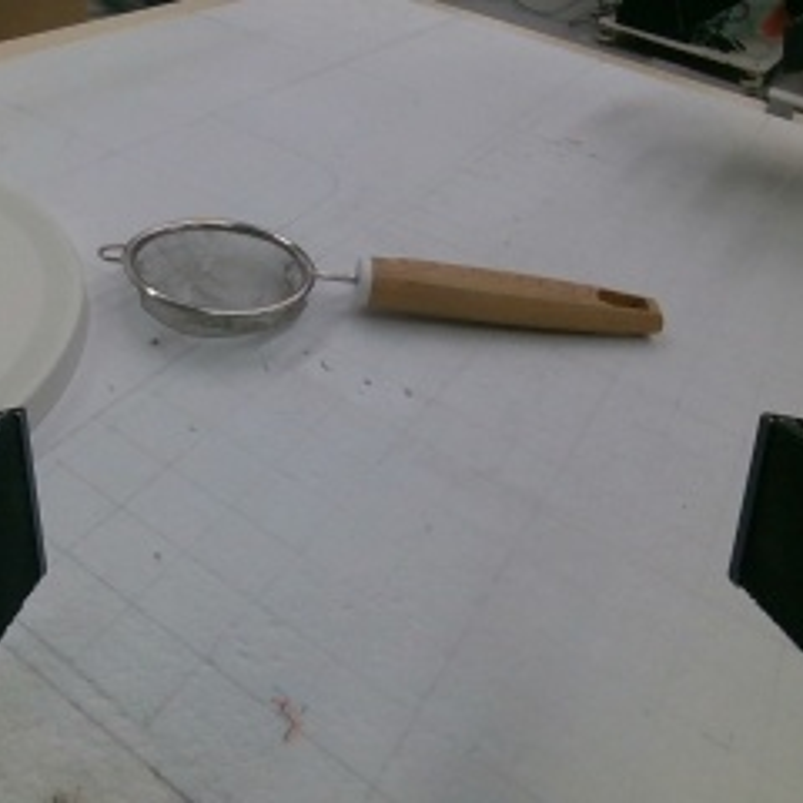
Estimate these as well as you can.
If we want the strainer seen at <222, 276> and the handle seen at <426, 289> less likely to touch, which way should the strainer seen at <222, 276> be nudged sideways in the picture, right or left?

left

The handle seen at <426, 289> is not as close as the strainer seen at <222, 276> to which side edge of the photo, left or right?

left

